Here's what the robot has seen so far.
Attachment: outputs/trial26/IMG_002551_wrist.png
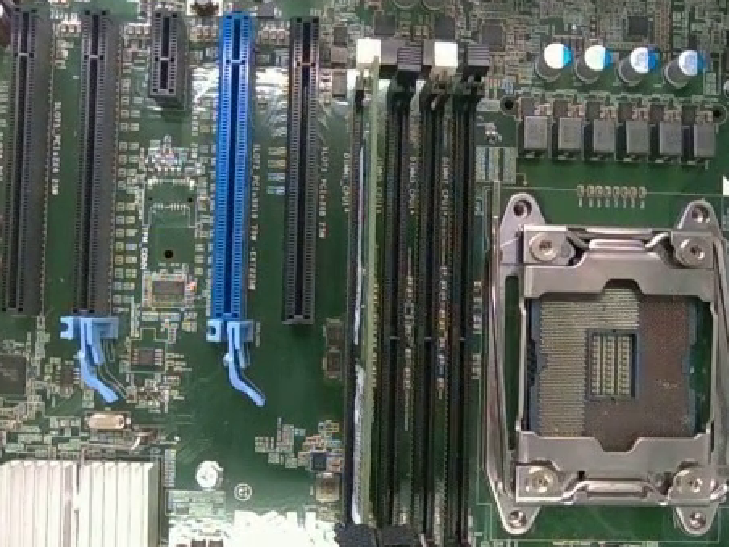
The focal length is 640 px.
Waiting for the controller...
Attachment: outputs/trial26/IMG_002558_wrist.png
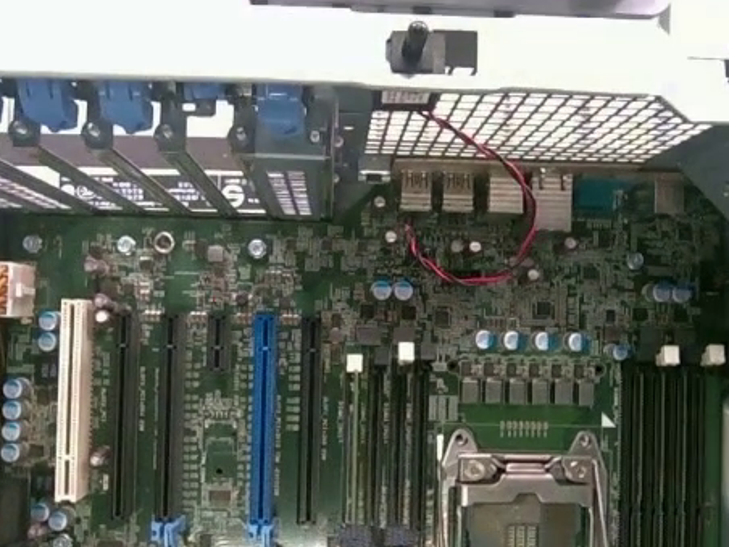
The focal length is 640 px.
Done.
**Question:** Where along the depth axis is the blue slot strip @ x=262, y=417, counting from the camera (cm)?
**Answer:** about 27.1 cm

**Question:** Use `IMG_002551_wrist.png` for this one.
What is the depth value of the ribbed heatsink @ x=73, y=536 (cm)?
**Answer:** about 17.3 cm

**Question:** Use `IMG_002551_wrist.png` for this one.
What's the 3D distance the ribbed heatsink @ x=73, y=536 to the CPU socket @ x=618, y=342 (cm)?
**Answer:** about 16.9 cm

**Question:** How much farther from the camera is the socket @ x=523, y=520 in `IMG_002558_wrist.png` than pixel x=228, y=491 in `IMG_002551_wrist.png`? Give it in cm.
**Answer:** 9.2 cm

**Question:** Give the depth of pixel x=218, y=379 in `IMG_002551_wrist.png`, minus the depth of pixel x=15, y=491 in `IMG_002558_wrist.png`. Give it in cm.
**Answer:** -6.9 cm

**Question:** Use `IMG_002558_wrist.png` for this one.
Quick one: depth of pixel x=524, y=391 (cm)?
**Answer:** about 27.9 cm

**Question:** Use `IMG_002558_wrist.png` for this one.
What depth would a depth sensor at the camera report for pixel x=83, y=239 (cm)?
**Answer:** about 28.0 cm

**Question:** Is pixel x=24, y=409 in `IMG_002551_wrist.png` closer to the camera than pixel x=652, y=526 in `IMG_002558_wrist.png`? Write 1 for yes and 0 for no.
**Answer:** 1

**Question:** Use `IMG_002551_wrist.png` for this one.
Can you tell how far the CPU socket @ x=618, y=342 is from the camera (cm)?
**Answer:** about 19.3 cm

